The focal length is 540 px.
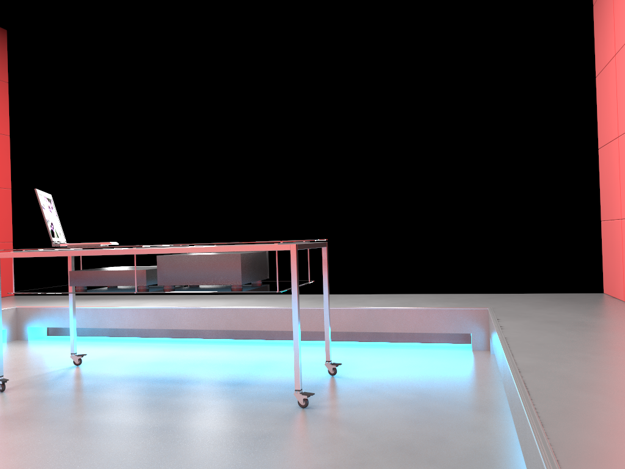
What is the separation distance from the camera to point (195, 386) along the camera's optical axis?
2.61 meters

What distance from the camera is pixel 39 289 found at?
9.03ft

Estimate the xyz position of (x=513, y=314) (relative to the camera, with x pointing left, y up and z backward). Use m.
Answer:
(-1.09, -0.43, -2.94)

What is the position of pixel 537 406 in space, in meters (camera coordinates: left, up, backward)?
(-0.57, -0.44, -1.38)

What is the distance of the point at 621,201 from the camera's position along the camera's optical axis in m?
3.28

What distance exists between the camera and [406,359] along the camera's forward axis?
3.04 metres

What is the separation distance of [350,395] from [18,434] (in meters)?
1.32

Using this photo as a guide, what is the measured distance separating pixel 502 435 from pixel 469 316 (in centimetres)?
141

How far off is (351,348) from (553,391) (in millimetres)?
1960

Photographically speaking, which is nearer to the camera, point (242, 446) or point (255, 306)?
point (242, 446)

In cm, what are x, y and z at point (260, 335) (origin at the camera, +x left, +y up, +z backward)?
(37, -71, -379)

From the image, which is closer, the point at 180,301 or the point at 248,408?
the point at 248,408

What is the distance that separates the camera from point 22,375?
9.66 feet

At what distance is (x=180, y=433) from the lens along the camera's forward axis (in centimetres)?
198

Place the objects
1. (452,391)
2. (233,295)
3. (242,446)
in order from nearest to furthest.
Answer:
(242,446), (452,391), (233,295)

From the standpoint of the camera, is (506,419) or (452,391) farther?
(452,391)

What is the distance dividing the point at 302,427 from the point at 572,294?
100 inches

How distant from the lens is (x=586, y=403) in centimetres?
139

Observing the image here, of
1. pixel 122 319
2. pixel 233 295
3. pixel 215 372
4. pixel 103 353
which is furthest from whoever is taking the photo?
pixel 233 295

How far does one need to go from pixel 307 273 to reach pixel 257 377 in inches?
64.3

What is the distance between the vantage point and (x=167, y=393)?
8.22ft

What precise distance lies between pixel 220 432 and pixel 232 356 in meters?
1.30

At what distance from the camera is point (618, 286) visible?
339 cm
